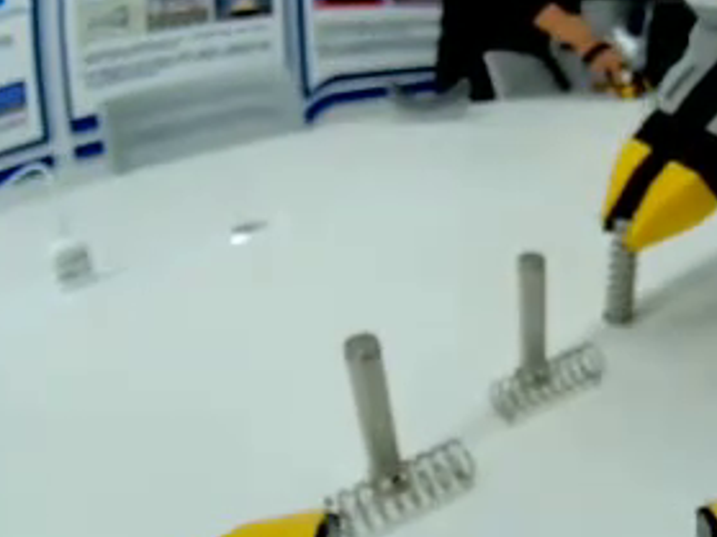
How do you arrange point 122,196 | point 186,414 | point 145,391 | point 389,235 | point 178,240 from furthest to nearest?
point 122,196
point 178,240
point 389,235
point 145,391
point 186,414

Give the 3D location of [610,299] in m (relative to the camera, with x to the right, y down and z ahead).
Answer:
(0.130, 0.017, 0.262)

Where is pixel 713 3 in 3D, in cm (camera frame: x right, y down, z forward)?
(16.2, -13.1, 19.8)

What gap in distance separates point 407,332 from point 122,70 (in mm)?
2014

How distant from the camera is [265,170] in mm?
781

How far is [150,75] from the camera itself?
1.94 meters

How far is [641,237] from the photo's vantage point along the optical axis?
8.96 inches

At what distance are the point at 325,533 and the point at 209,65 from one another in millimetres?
2218

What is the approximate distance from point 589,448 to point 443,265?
7.78 inches

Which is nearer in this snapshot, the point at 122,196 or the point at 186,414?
the point at 186,414

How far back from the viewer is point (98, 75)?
1.83 metres

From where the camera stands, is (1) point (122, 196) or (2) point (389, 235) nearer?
(2) point (389, 235)

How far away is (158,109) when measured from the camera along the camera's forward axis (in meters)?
1.01

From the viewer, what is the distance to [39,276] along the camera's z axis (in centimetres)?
46.7

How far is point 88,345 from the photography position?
1.061 ft

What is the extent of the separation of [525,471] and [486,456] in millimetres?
17

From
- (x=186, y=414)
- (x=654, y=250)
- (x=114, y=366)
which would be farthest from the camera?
(x=654, y=250)

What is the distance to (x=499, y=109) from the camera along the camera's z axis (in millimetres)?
1167

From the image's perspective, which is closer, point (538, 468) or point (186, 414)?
point (538, 468)

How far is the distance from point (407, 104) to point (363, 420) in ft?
3.10

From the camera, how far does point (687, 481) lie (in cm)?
15.5

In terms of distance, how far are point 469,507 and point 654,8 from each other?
2.63 meters

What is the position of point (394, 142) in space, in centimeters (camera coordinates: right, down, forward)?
(5.4, -20.3, 86.7)
